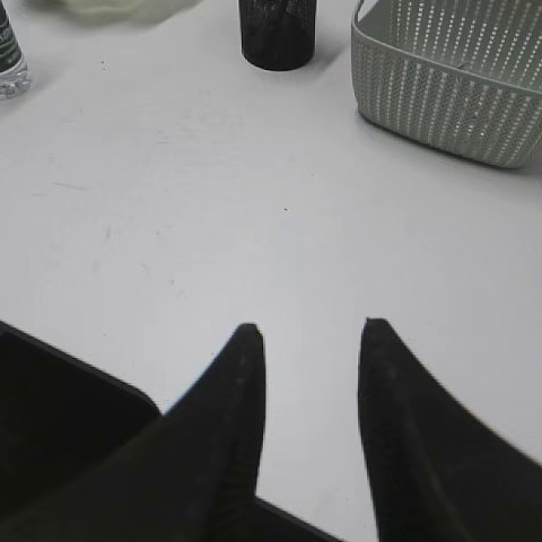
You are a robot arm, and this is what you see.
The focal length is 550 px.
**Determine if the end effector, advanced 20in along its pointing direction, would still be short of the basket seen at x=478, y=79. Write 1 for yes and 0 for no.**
0

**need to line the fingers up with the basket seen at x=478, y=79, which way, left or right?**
Right

